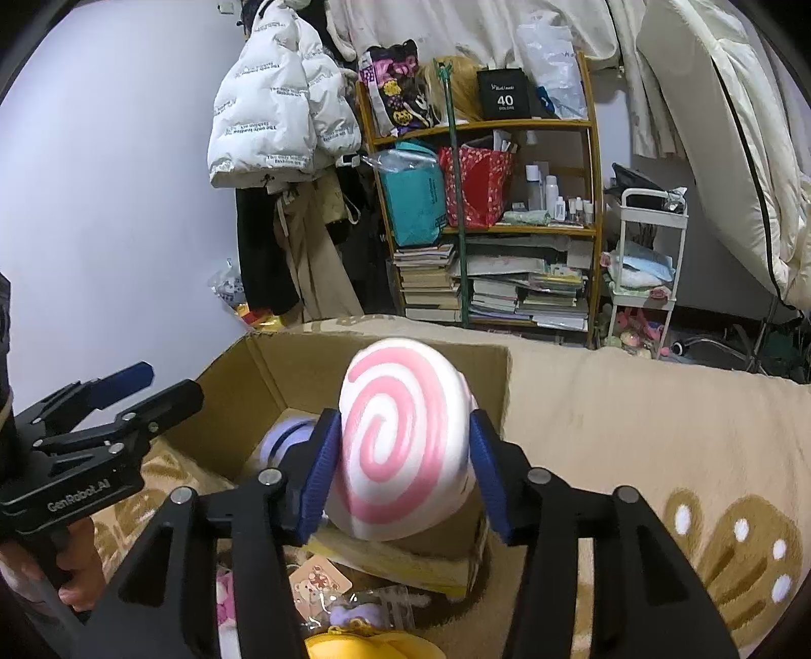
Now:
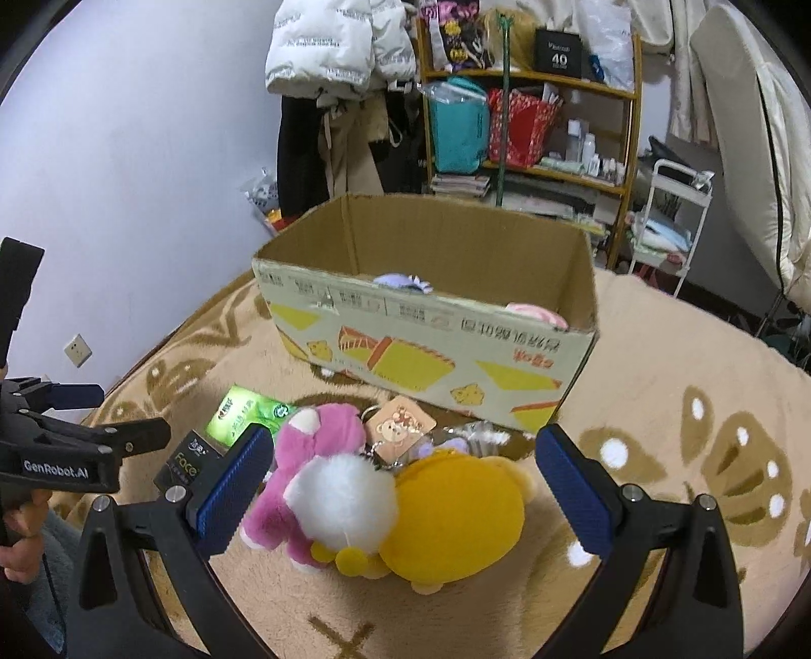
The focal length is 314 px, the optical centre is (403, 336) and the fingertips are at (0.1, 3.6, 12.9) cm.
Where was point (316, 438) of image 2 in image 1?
[226, 606]
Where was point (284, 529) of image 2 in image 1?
out of view
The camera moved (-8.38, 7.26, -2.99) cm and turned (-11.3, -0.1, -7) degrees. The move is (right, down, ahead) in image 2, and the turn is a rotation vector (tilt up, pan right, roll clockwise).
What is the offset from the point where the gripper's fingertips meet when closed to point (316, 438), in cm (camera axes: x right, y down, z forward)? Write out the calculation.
Match in image 1: (226, 606)
Lens distortion: too large to triangulate
Depth ≈ 18.4 cm
Right of the camera ≈ -5.5 cm
Down from the camera ≈ 6.4 cm
From the fingertips = (right, down, depth) - fingertips = (-5.5, 6.4, 18.4) - (0.1, 3.6, 12.9) = (-5.6, 2.8, 5.5) cm
Would closing now pinch that exact spot? no
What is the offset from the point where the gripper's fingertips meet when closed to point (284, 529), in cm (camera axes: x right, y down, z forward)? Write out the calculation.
Match in image 1: out of view, so can't triangulate
Depth ≈ 15.1 cm
Right of the camera ≈ -7.1 cm
Down from the camera ≈ 11.5 cm
From the fingertips = (right, down, depth) - fingertips = (-7.1, 11.5, 15.1) - (0.1, 3.6, 12.9) = (-7.2, 7.9, 2.2) cm
Would closing now pinch that exact spot? no
